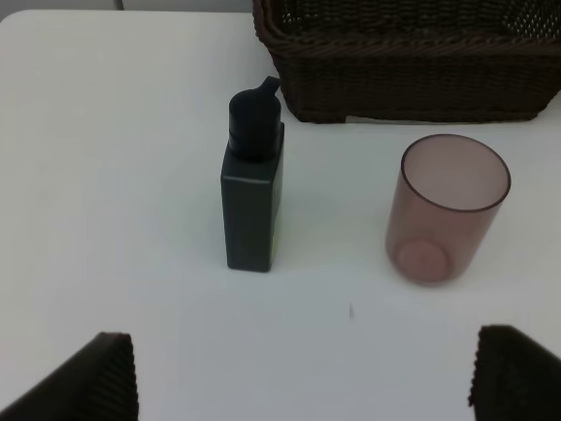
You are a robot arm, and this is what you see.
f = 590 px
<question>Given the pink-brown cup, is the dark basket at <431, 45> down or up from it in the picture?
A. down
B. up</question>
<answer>B. up</answer>
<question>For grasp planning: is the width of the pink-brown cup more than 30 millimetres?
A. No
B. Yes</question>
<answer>B. Yes</answer>
